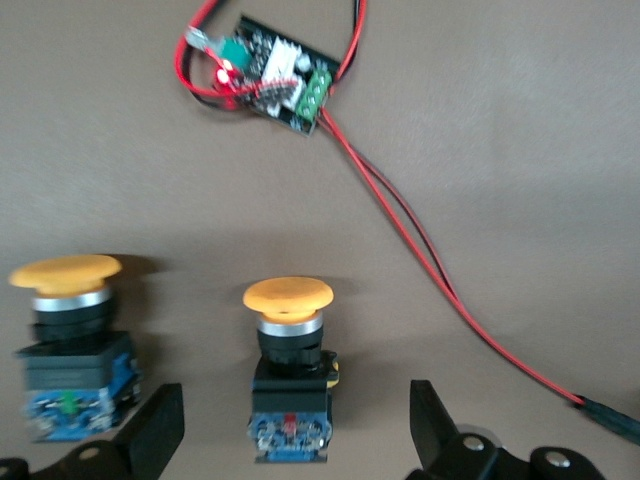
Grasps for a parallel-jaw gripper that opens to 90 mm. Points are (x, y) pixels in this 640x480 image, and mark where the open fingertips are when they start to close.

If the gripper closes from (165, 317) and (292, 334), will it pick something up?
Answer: No

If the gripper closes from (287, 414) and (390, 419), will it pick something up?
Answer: No

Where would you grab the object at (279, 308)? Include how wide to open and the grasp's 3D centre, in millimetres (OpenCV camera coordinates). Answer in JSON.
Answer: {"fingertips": [[235, 367], [359, 366]], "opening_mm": 59, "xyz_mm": [-12, 58, 184]}

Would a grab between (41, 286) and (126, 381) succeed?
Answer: No

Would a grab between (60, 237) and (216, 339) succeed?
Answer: No

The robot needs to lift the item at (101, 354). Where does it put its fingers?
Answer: [[21, 342], [149, 337]]

